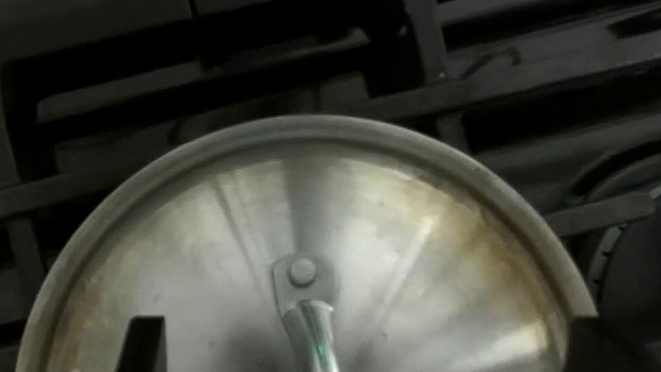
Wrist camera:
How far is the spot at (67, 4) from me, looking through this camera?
~237 mm

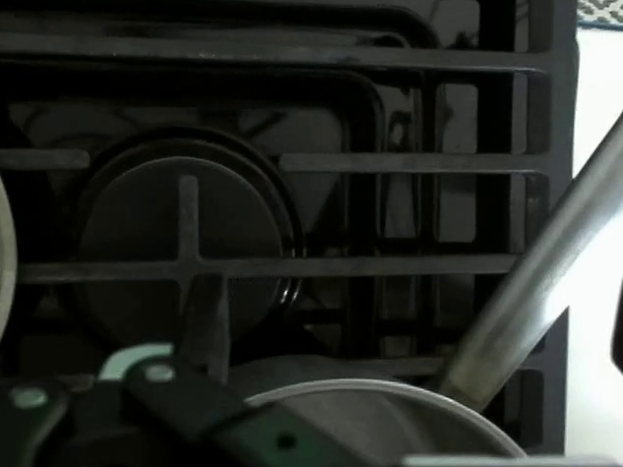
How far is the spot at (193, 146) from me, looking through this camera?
~380 mm

